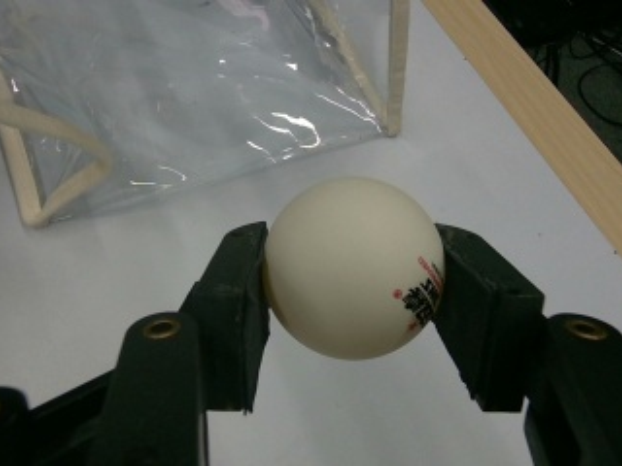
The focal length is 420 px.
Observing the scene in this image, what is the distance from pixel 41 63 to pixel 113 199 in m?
0.12

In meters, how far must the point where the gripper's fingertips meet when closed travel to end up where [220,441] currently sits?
0.15

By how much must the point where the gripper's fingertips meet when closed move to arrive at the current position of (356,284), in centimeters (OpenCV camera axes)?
(-0.2, 0.3, -3.8)

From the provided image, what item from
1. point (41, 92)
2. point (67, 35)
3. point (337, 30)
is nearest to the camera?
point (41, 92)

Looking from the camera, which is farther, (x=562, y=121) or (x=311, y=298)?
(x=562, y=121)

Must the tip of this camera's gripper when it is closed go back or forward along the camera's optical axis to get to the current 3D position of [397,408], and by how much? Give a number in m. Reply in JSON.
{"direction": "forward", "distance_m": 0.118}

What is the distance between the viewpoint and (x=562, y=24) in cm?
138.3

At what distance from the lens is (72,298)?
22.6cm

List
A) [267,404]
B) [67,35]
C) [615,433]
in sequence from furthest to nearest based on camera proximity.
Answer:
[67,35]
[267,404]
[615,433]

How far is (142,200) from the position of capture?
258 millimetres

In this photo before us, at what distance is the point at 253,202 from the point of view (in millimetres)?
270

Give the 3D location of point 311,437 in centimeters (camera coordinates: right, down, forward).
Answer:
(0.1, 10.5, 21.6)

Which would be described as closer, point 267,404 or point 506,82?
point 267,404

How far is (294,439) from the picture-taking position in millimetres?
214

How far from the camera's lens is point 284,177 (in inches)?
11.13

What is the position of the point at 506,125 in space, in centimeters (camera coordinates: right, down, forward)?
(15.9, -8.8, 34.1)

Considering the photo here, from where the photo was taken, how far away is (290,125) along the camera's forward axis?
30.2cm

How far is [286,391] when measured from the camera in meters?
0.22

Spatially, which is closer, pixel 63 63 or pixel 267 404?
pixel 267 404

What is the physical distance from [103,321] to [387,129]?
224mm

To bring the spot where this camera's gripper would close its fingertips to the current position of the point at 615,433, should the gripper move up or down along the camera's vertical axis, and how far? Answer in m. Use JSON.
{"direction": "down", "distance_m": 0.016}

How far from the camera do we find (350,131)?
0.31m

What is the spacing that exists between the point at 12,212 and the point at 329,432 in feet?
0.70

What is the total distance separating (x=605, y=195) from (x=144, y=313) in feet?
1.22

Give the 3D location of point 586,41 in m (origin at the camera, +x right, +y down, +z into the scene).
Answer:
(0.976, -0.679, 1.478)

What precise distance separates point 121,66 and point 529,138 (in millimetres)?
335

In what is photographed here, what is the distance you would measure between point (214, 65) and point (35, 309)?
0.20 meters
